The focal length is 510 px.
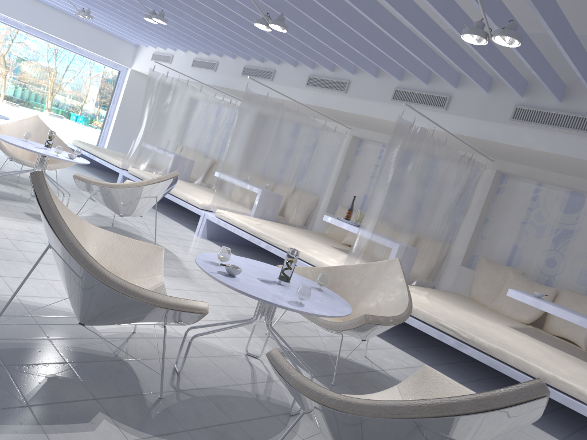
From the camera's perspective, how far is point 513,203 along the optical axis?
5.87 meters

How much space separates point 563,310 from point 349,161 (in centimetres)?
398

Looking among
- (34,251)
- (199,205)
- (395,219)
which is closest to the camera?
(34,251)

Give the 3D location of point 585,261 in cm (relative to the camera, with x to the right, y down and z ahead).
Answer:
(303, 43, 528)

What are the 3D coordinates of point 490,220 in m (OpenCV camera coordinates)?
(2.33, 0.01, 6.01)

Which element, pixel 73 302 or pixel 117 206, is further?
pixel 117 206

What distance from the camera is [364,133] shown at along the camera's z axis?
7.21m

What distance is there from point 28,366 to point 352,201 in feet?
14.1

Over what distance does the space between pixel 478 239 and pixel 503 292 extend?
87cm

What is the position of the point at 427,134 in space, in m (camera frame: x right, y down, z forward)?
(1.27, -0.81, 4.82)

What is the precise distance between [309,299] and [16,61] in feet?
33.7

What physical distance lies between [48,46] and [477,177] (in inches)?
361

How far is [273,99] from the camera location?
24.0 feet

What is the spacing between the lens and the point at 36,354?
216 cm

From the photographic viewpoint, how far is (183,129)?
26.3ft

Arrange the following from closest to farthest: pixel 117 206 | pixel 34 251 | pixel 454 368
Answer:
pixel 34 251 → pixel 454 368 → pixel 117 206

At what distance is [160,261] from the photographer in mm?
2703

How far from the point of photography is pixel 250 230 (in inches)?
217

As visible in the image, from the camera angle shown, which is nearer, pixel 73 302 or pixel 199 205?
pixel 73 302

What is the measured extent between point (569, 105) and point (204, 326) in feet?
12.6

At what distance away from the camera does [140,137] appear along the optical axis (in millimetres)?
7589

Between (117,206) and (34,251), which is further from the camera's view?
(117,206)

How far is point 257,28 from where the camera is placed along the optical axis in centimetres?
590
